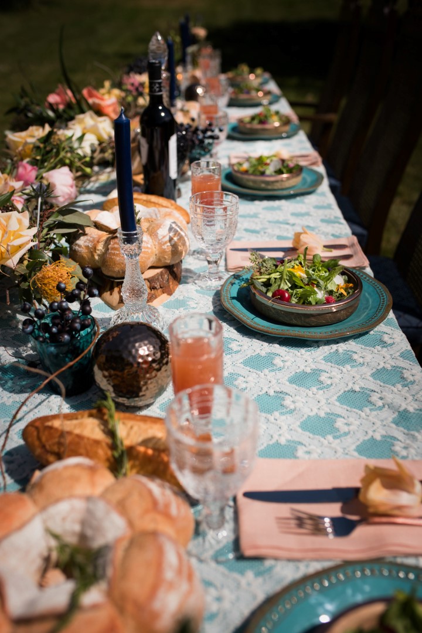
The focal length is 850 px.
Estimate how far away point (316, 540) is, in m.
0.997
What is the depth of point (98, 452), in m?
1.051
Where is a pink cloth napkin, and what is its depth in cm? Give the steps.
Pixel: (256, 244)
Edges: (225, 253), (363, 251)
Span in the image = sqrt((363 - 225)**2 + (253 - 251)**2) = 138 px
Actual span ~ 24.9 cm
Distance = focal length * actual span / span in the image = 850 * 24.9 / 138 = 153.4 cm
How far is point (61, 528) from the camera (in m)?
0.921
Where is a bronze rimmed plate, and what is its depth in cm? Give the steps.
Pixel: (346, 328)
Edges: (223, 306), (388, 314)
Span in the image = sqrt((388 - 223)**2 + (314 - 306)**2) = 165 px
Actual span ~ 26.1 cm
Distance = focal length * actual span / span in the image = 850 * 26.1 / 165 = 134.5 cm
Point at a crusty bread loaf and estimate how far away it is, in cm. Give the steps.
Pixel: (100, 443)
Edges: (24, 430), (167, 449)
Span in the image = sqrt((167 - 24)**2 + (449 - 430)**2) = 144 px
Actual span ~ 17.9 cm
Distance = focal length * actual span / span in the image = 850 * 17.9 / 144 = 105.7 cm
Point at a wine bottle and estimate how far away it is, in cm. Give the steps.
Pixel: (159, 141)
Edges: (152, 59), (161, 195)
Span in the image = sqrt((161 - 152)**2 + (195 - 59)**2) = 136 px
Actual span ~ 26.2 cm
Distance = focal length * actual span / span in the image = 850 * 26.2 / 136 = 163.8 cm
